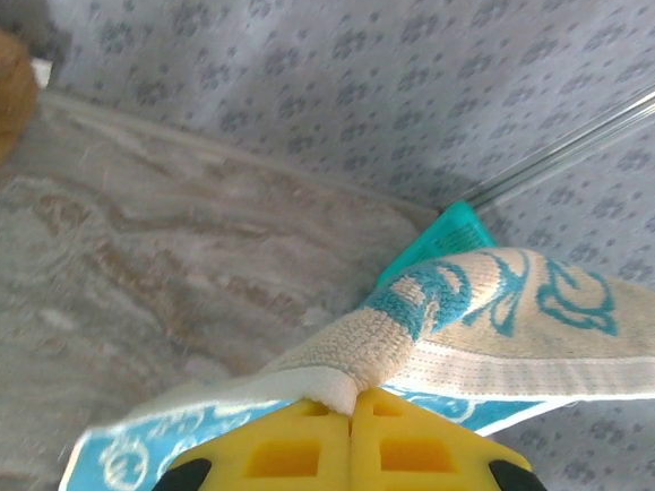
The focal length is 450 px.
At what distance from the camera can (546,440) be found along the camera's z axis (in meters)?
0.765

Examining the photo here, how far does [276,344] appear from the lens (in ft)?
1.910

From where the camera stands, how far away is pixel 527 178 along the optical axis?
861mm

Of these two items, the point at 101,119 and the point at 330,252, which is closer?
the point at 101,119

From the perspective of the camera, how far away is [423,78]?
2.019 ft

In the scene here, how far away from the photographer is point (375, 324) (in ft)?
0.306

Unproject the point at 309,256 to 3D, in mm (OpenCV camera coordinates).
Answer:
(-27, 16, 679)

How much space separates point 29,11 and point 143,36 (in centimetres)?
10.5

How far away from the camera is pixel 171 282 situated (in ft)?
1.735

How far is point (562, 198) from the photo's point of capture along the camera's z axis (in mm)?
810

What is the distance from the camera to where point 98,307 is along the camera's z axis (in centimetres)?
47.0

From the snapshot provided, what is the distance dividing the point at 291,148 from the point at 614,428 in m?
0.684

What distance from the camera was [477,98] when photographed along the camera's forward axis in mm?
667

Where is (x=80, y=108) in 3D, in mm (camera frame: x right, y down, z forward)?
(-300, -167, 547)

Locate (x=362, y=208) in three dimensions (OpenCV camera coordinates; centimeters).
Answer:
(6.4, -6.6, 79.9)

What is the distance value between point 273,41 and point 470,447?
1.781 feet

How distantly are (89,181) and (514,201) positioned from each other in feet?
2.475

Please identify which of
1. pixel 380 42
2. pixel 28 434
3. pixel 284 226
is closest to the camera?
pixel 28 434

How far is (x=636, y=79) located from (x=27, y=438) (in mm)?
903

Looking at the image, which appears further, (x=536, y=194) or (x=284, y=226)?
(x=536, y=194)

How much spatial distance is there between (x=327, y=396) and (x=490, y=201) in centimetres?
92.4

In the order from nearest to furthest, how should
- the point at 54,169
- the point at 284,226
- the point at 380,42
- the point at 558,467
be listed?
1. the point at 54,169
2. the point at 380,42
3. the point at 284,226
4. the point at 558,467
